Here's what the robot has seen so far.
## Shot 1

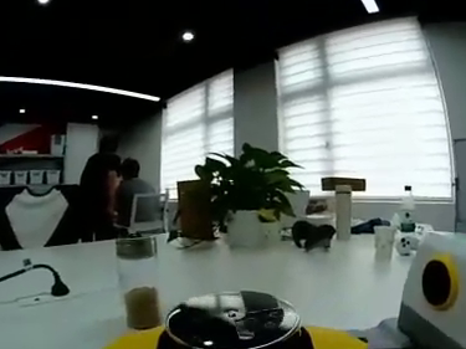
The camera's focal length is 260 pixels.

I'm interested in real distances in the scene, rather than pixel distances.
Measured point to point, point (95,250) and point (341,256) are 817 millimetres apart.
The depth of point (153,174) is 4493 millimetres.
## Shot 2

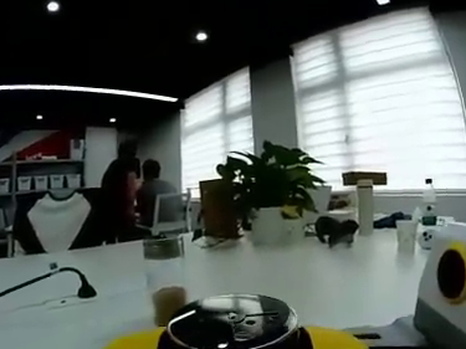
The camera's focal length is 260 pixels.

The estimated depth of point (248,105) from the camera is 3321 millimetres.
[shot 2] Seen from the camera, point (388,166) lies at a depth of 2038 millimetres.
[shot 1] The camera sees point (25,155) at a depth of 3596 millimetres.
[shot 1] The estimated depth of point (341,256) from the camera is 694 millimetres.
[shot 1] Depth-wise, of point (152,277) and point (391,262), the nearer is point (152,277).
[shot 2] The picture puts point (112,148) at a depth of 4867 millimetres.
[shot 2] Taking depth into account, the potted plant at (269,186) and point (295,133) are 1986 millimetres apart.
